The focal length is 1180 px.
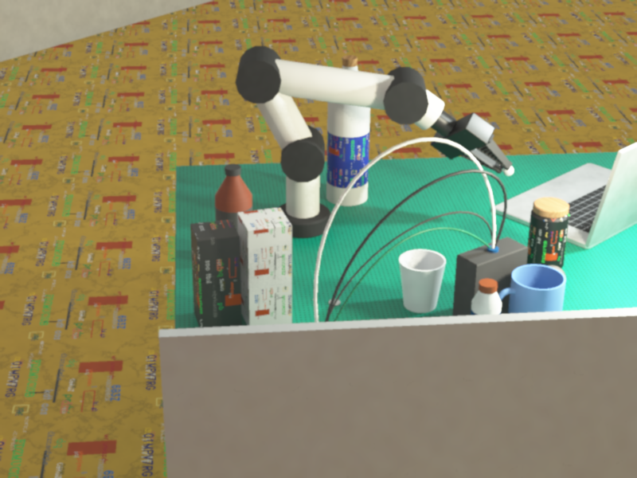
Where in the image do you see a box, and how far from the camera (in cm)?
[265,266], 197.8 cm

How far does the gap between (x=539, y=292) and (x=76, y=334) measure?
5.210ft

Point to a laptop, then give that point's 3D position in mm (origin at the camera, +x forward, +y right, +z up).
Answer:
(587, 199), at (2493, 570, 84)

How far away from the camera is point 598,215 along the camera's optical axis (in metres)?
2.26

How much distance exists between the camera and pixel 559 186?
8.368 ft

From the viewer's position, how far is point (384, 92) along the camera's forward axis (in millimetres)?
2226

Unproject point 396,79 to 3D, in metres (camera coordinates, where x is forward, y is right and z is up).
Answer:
(2.228, 0.149, 0.303)

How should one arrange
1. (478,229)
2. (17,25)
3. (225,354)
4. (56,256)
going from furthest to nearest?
(17,25), (56,256), (478,229), (225,354)

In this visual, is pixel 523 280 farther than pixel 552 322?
Yes

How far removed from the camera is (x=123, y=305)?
10.843 feet

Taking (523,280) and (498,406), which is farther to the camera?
(523,280)

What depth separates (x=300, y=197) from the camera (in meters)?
2.32

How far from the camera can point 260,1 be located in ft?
20.17

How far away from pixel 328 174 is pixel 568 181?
53.6 cm

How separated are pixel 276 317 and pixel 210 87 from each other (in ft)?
9.99

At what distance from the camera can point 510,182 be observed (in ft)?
8.53

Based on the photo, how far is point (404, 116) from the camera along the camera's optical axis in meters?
2.23

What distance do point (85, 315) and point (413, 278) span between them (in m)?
1.46

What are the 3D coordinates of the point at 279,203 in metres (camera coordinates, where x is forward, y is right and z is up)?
(2.488, -0.082, 0.075)
